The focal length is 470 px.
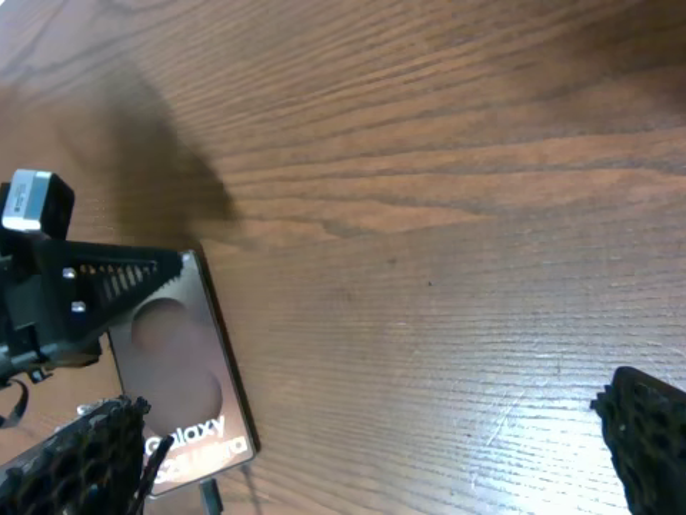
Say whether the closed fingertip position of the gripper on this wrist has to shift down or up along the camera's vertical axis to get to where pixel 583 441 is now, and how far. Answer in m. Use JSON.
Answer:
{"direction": "down", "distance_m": 0.048}

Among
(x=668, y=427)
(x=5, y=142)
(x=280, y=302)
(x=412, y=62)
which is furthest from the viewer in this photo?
(x=5, y=142)

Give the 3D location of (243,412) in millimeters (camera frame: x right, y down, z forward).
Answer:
(-71, 111, 334)

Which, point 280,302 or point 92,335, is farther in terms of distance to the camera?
point 280,302

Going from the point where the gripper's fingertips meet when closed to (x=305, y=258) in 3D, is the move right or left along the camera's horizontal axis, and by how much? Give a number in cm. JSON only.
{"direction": "left", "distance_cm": 2.7}

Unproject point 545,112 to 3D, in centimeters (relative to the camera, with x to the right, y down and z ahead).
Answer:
(9.2, -6.6, 20.8)

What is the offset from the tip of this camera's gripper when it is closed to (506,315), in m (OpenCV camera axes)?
(0.077, -0.006, 0.128)

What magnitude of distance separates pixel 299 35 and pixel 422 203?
0.14 metres

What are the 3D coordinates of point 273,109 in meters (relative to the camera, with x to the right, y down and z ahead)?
(-0.046, -0.099, 0.309)

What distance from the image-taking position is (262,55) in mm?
313

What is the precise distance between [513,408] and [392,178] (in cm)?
13.5

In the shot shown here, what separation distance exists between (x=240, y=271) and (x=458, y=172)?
0.577 feet

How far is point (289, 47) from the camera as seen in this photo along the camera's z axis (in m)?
0.30

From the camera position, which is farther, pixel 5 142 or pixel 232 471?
pixel 5 142

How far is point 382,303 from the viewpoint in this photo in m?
0.27

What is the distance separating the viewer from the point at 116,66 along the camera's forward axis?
425 mm

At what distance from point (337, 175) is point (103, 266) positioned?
0.15 meters

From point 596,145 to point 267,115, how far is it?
0.20 meters

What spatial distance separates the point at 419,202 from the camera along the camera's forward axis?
248mm

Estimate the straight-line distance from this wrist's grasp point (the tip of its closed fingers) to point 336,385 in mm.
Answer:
200

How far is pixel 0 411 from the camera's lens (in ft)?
2.13

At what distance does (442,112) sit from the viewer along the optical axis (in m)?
0.24

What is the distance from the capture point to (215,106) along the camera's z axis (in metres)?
0.35

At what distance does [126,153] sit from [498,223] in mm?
344

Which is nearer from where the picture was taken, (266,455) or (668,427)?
(668,427)

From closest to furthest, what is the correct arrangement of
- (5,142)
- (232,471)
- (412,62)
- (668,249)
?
1. (668,249)
2. (412,62)
3. (232,471)
4. (5,142)

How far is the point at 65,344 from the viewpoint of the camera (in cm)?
25.5
